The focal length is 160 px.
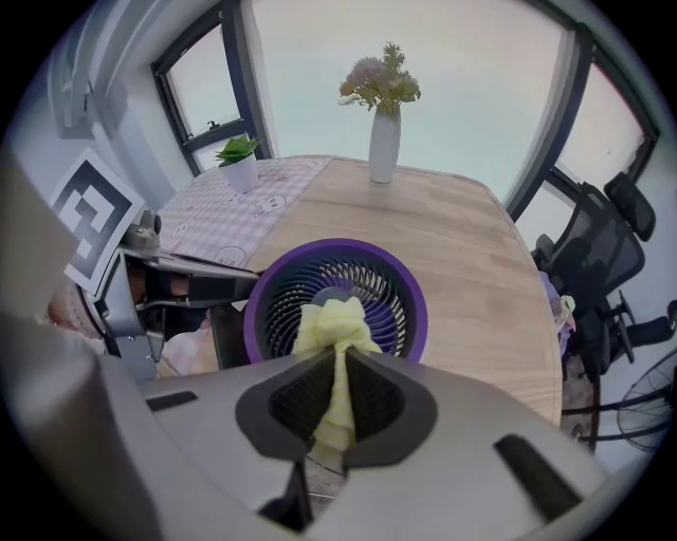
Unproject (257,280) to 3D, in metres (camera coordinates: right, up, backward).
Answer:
(-0.086, -0.010, -0.151)

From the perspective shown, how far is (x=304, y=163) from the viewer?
511 mm

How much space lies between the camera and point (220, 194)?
1.419 ft

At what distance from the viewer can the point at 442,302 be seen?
8.20 inches

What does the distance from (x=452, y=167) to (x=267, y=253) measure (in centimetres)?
103.9

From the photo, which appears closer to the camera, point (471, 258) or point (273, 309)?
point (273, 309)

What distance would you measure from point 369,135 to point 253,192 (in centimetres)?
74.2

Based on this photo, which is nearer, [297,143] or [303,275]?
[303,275]

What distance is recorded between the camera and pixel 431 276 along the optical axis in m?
0.234

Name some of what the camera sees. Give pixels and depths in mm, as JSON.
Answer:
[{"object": "yellow cloth", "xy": [335, 323], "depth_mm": 116}]

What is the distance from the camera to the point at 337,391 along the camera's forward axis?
99 millimetres

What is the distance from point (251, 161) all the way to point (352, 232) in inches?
14.56

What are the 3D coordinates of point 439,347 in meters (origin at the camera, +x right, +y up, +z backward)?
(0.125, -0.098, -0.175)

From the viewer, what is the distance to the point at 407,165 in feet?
2.609

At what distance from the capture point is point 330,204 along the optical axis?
0.346 m

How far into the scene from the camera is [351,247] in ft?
0.524

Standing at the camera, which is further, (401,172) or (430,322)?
(401,172)

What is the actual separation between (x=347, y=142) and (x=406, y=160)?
1.186ft
